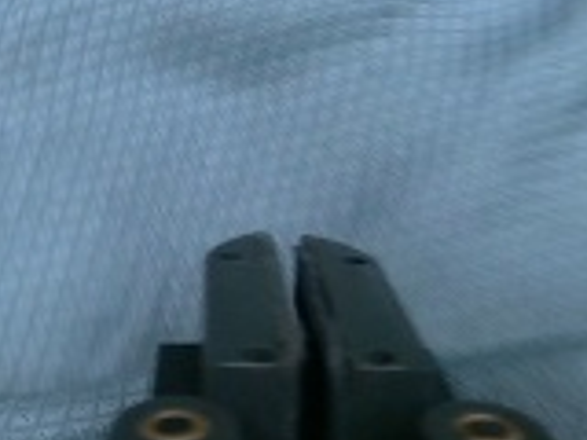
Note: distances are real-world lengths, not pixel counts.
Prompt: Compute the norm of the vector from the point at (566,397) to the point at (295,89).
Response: 63 millimetres

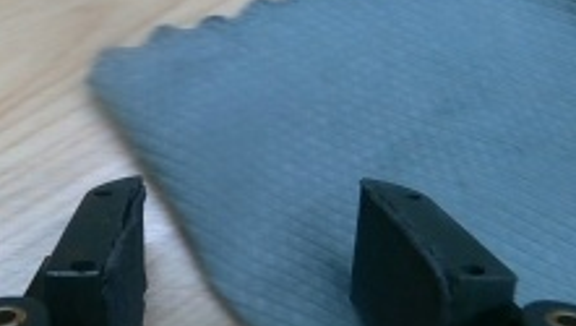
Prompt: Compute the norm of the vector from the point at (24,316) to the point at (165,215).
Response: 42 millimetres

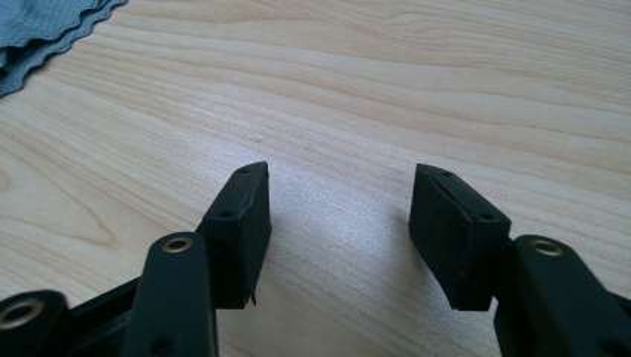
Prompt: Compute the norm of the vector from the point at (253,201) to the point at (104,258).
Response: 62 millimetres

